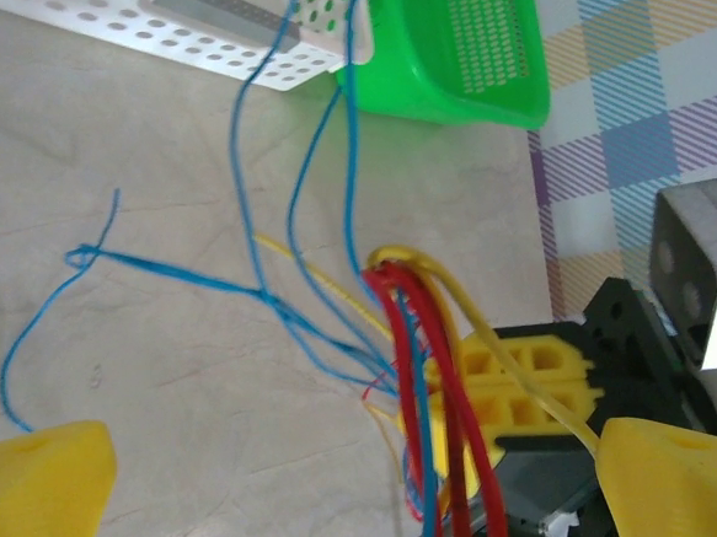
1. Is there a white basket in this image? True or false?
true
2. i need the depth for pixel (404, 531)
about 0.391m
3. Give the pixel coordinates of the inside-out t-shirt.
inside-out t-shirt not visible
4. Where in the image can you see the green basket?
(456, 53)
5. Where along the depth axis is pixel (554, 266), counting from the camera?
about 0.757m
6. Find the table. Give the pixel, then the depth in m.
(150, 337), 0.266m
